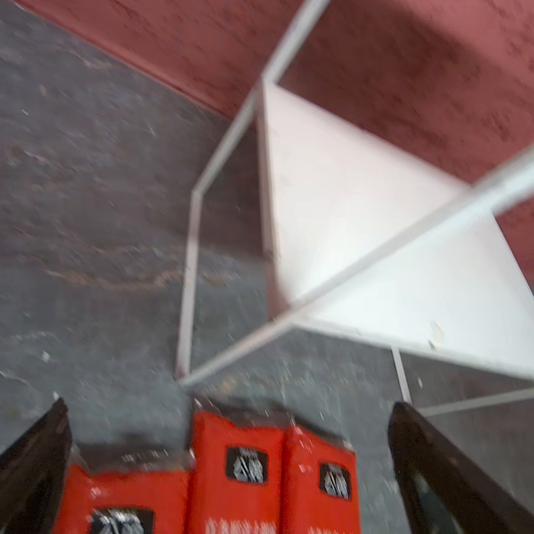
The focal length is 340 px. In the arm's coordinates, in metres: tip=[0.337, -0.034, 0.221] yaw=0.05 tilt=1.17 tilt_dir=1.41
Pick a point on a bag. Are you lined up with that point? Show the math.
Bag: pixel (129, 499)
Where the gripper would land if lowered straight down: (97, 475)
Offset right in the image ≈ 0.023 m
Offset up in the image ≈ -0.012 m
Image right, in the arm's axes = (cos(yaw), sin(yaw)) = (cos(0.05), sin(0.05)) = (0.999, 0.050)
Image up, in the arm's axes = (-sin(yaw), cos(yaw)) = (-0.050, 0.999)
Move = offset right * image right + offset up * image up = 0.023 * (0.999, 0.050) + (-0.012) * (-0.050, 0.999) = (0.024, -0.011) m
Goal = tip + move = (0.337, -0.034) + (0.024, -0.011) = (0.361, -0.045) m
Length of the move = sqrt(0.024^2 + (-0.011)^2) = 0.026 m
Lined up (within 0.02 m)? 0.026 >= 0.02, so no
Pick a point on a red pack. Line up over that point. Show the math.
Red pack: pixel (319, 461)
Where the gripper would land if lowered straight down: (97, 475)
Offset right in the image ≈ 0.175 m
Offset up in the image ≈ 0.012 m
Image right, in the arm's axes = (cos(yaw), sin(yaw)) = (cos(0.05), sin(0.05)) = (0.999, 0.050)
Image up, in the arm's axes = (-sin(yaw), cos(yaw)) = (-0.050, 0.999)
Move = offset right * image right + offset up * image up = 0.175 * (0.999, 0.050) + 0.012 * (-0.050, 0.999) = (0.174, 0.021) m
Goal = tip + move = (0.337, -0.034) + (0.174, 0.021) = (0.511, -0.013) m
Length of the move = sqrt(0.174^2 + 0.021^2) = 0.175 m
Lined up before moving (within 0.02 m)? 0.175 >= 0.02, so no
